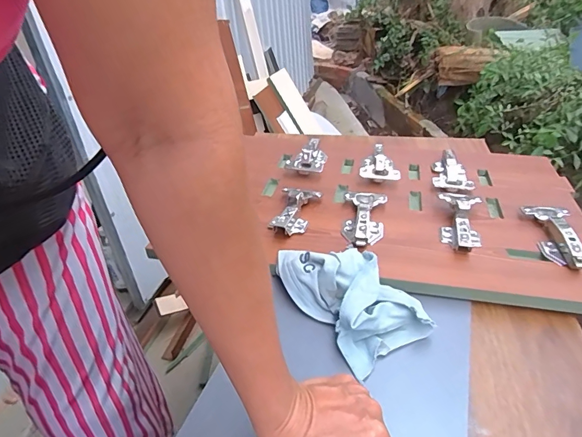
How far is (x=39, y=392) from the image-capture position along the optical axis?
47.4 centimetres

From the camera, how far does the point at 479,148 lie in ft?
2.541

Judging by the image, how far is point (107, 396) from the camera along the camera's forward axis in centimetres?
50.7

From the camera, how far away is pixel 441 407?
0.370 metres

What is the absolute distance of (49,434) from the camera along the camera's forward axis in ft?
1.664

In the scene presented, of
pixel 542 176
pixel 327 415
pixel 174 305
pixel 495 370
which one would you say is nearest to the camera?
pixel 327 415

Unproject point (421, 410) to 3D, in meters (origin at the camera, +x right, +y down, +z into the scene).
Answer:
(0.119, 0.174, 0.366)

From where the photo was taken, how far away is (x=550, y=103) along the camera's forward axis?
1.597 metres

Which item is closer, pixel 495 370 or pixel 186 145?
pixel 186 145

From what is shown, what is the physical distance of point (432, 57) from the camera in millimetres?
2496

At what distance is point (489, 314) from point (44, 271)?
475mm

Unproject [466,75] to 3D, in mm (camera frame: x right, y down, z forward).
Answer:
(944, -767, 2163)

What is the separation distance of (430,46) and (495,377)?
8.537ft

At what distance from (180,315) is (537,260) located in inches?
40.73

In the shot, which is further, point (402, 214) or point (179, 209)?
point (402, 214)

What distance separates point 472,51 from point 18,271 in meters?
2.227

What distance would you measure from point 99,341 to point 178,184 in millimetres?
369

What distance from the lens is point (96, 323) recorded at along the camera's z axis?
0.470 meters

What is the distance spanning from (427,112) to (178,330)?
79.98 inches

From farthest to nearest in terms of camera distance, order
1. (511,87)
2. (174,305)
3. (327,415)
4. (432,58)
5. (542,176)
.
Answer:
(432,58) > (511,87) > (174,305) > (542,176) > (327,415)

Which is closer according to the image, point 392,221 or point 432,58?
point 392,221

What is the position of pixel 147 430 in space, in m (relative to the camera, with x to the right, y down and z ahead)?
(-0.207, 0.307, 0.601)

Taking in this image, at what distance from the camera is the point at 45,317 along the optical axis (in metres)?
0.425
